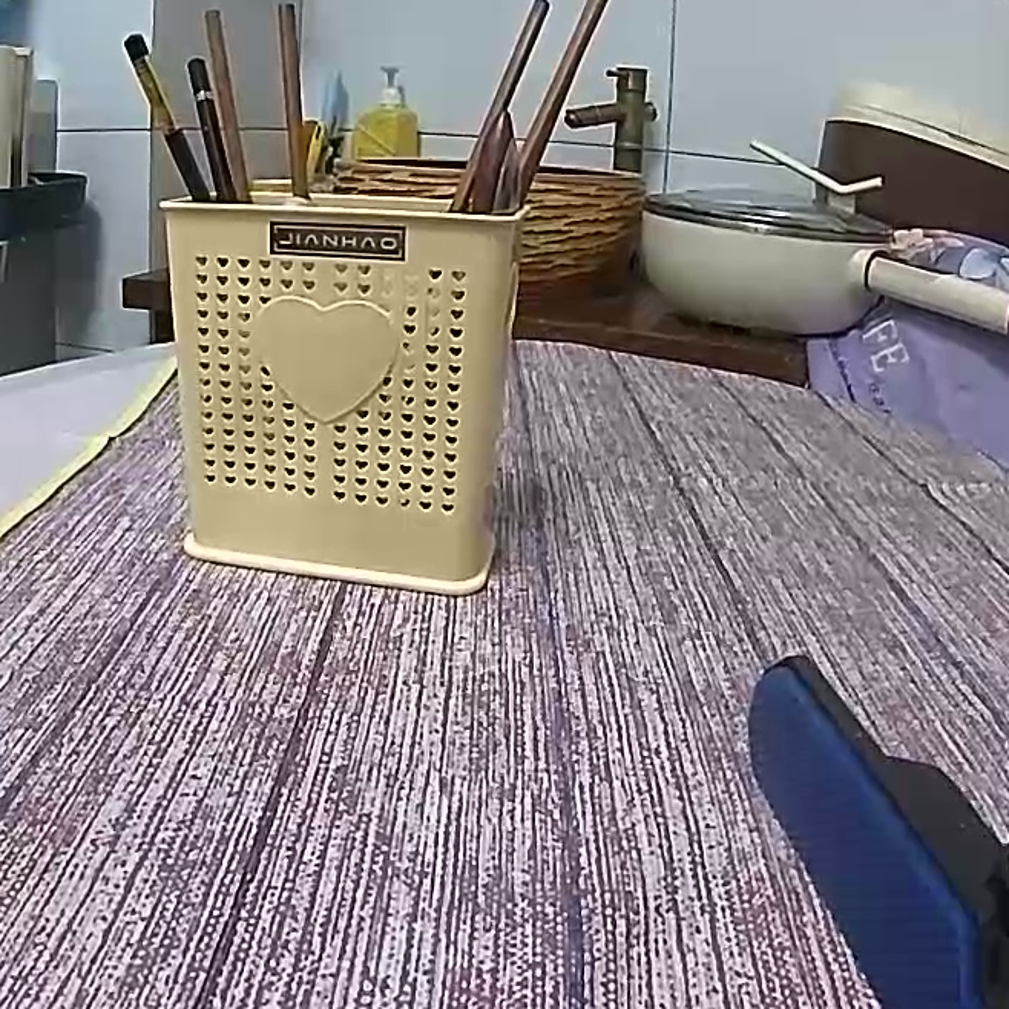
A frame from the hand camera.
To fit around the cream perforated utensil holder, the fingers should spread 0.131 meters.
From the viewpoint of this photo, the purple striped cloth is 0.185 meters away.
